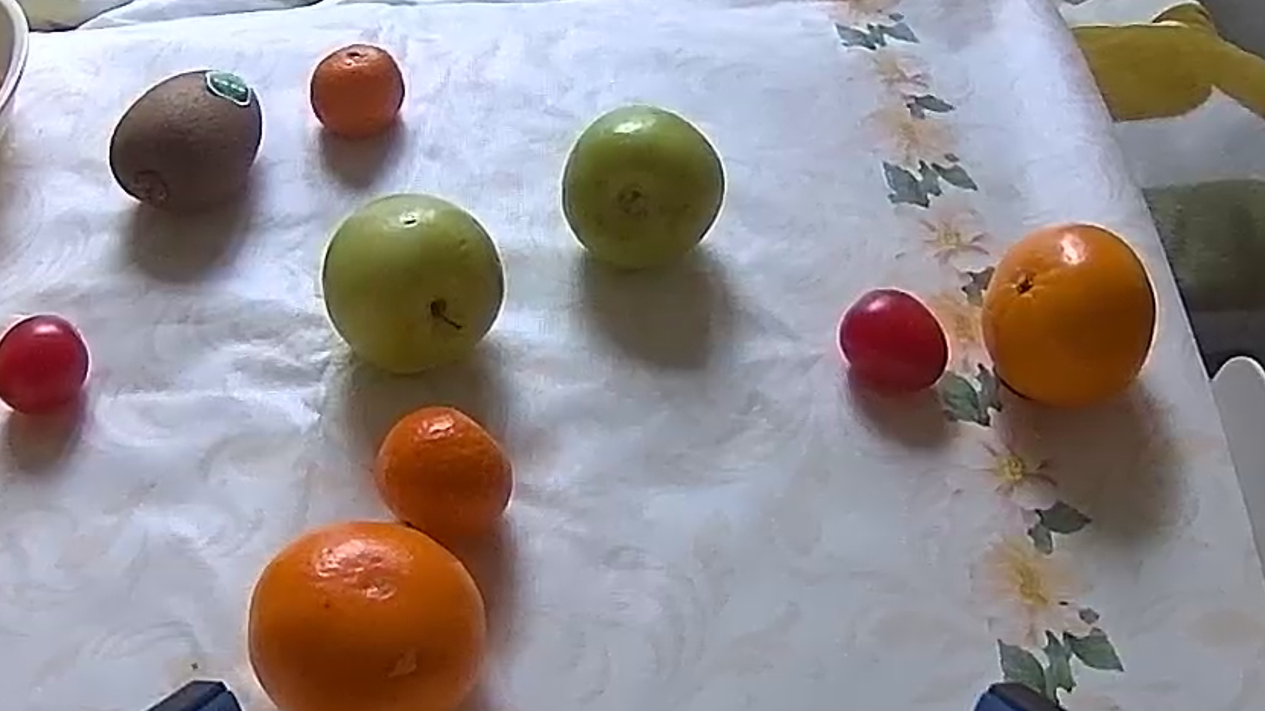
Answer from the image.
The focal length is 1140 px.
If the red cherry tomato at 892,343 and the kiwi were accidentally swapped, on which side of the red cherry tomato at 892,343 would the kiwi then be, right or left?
right
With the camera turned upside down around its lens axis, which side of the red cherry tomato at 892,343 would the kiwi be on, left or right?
right
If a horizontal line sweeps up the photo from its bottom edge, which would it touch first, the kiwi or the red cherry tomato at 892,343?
the red cherry tomato
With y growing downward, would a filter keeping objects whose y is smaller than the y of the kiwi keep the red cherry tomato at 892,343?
no
